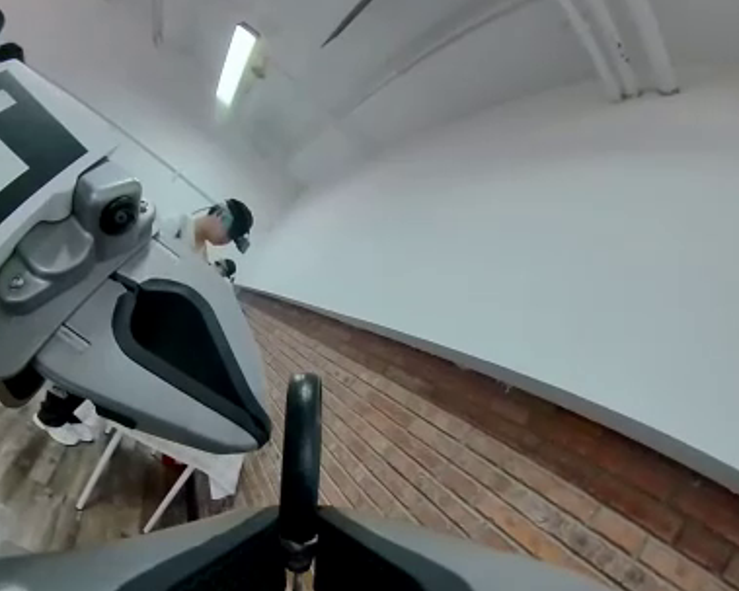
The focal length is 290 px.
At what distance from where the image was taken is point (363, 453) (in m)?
0.945

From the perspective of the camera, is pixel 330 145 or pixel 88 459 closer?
pixel 88 459

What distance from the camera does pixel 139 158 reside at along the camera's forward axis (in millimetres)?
3149

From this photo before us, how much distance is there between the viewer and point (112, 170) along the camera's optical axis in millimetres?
91

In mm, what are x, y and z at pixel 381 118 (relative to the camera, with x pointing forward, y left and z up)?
(2669, -152, 1628)

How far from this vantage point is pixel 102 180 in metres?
0.085

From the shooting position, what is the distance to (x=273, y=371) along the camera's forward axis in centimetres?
178.5

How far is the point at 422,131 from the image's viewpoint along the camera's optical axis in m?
2.530

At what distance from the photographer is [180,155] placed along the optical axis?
135.65 inches

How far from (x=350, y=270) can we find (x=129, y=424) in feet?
5.222

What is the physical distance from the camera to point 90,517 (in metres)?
0.701

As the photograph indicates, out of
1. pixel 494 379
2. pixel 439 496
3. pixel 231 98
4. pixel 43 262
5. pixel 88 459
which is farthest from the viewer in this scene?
pixel 231 98

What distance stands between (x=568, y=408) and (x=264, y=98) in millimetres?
3913

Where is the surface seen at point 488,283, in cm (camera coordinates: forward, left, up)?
(95.9, -38.0, 4.5)

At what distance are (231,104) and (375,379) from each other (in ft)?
12.637

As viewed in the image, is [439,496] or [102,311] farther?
[439,496]

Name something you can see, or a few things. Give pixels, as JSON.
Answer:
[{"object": "scissors", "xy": [301, 443]}]

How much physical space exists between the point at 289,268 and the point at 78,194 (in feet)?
8.016
